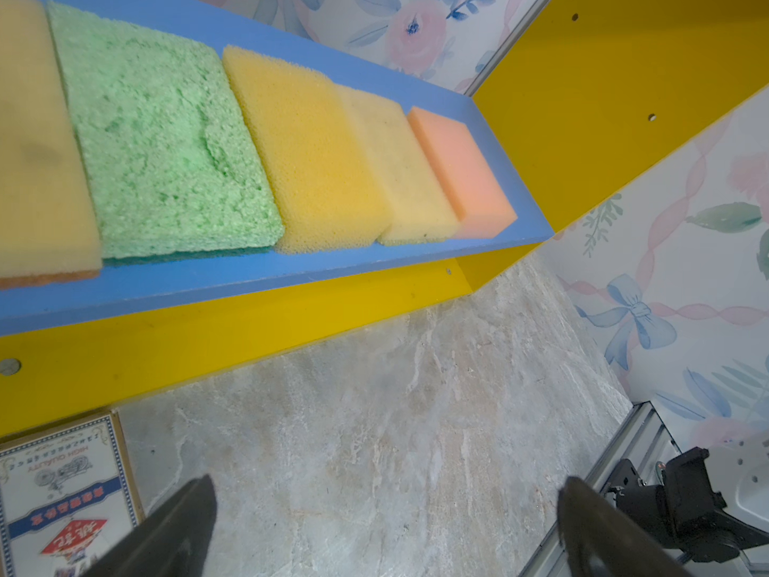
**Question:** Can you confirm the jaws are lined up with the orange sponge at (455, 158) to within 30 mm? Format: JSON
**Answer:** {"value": false}

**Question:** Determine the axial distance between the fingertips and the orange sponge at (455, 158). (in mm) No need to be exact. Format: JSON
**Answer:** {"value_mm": 239}

